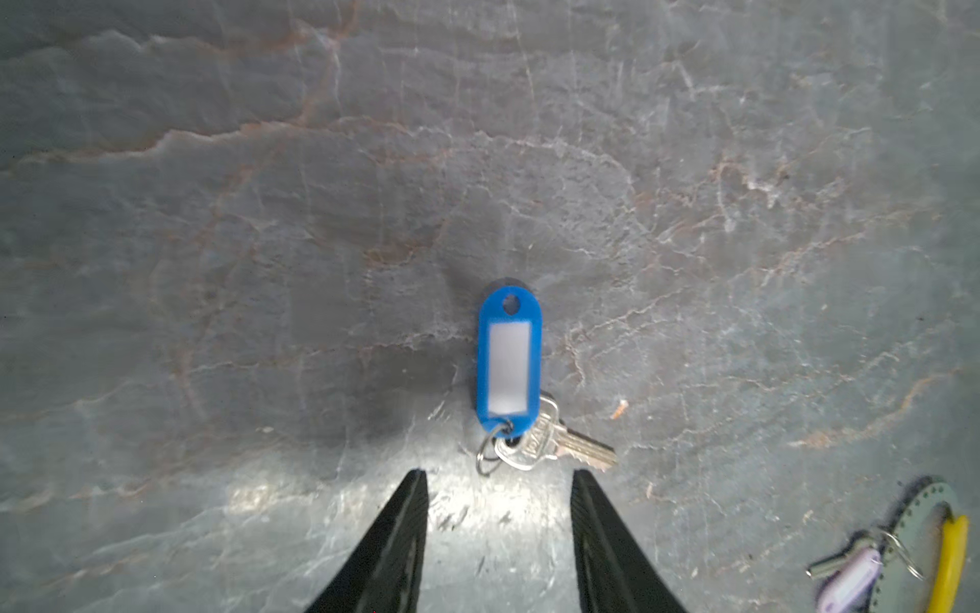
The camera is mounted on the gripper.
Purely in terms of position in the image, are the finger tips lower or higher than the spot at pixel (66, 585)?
higher

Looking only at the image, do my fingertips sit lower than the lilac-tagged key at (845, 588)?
no

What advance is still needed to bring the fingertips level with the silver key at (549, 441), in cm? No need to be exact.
3

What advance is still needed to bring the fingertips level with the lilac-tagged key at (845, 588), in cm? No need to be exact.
4

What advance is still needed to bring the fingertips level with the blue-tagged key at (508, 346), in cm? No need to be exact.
3

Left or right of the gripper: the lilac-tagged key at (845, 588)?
right

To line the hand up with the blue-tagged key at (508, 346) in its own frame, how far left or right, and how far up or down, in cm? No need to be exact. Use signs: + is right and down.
1, -2

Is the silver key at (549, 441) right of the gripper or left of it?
right

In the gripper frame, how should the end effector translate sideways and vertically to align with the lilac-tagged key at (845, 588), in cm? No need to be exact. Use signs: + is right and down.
20, 14

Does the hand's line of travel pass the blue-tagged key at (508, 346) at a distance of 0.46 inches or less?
no

